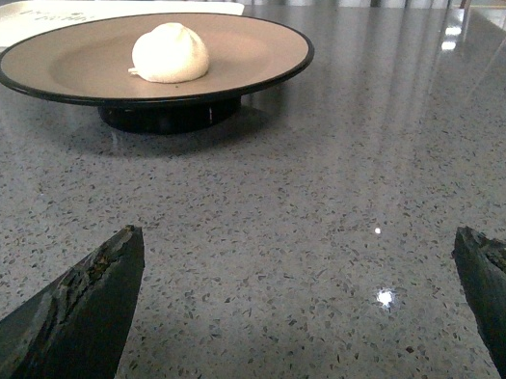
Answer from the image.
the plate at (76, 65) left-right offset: 150 mm left
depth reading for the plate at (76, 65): 295 mm
